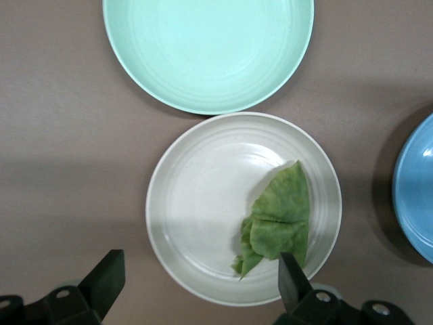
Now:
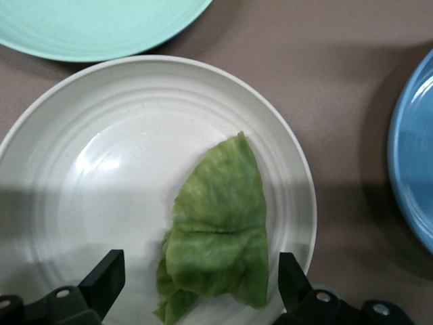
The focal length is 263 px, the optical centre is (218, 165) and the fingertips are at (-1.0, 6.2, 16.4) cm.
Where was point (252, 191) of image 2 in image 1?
[302, 199]
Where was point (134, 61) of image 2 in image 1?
[238, 115]
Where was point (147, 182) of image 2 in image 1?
[235, 187]
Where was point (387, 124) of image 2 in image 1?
[397, 153]
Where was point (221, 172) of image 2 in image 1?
[284, 186]
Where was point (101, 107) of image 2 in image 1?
[210, 138]
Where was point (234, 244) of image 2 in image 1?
[290, 230]
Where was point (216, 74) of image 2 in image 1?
[287, 124]
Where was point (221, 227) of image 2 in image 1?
[280, 219]
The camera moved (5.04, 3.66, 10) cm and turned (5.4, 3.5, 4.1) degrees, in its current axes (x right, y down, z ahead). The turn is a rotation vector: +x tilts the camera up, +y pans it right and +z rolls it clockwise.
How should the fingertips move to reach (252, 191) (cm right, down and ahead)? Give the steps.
Match in image 1: (302, 199)
Lens distortion: small
Without the rotation = (302, 199) rotated by (-5.4, -3.5, -4.1) degrees = (289, 218)
Parallax in x = 289 − 252 = 37 px
Pixels from centre = 289 − 218 = 71 px
Depth = (focal length × move right − pixels from centre × move ahead) / parallax = (263 × 5.04 − 71 × 10) / 37 = (1325.52 − 710) / 37 = 615.52 / 37 = 16.6 cm
Right of the camera = (x − centre x) × depth / focal length = (252 − 218) × 16.6 / 263 = 2.1 cm
Down from the camera = (y − centre y) × depth / focal length = (191 − 165) × 16.6 / 263 = 1.6 cm
Offset = (right, down, depth) − fingertips = (2.1, 1.6, 16.6) − (-1.0, 6.2, 16.4) = (3.1, -4.6, 0.2) cm
Between the fingers? no
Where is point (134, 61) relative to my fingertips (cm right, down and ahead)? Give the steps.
Match in image 1: (238, 115)
Lens distortion: small
Without the rotation = (238, 115) rotated by (-5.4, -3.5, -4.1) degrees = (219, 140)
Parallax in x = 219 − 134 = 85 px
Pixels from centre = 219 − 218 = 1 px
Depth = (focal length × move right − pixels from centre × move ahead) / parallax = (263 × 5.04 − 1 × 10) / 85 = (1325.52 − 10) / 85 = 1315.52 / 85 = 15.5 cm
Right of the camera = (x − centre x) × depth / focal length = (134 − 218) × 15.5 / 263 = -5.0 cm
Down from the camera = (y − centre y) × depth / focal length = (61 − 165) × 15.5 / 263 = -6.1 cm
Offset = (right, down, depth) − fingertips = (-5.0, -6.1, 15.5) − (-1.0, 6.2, 16.4) = (-4.0, -12.3, -0.9) cm
Between the fingers? no
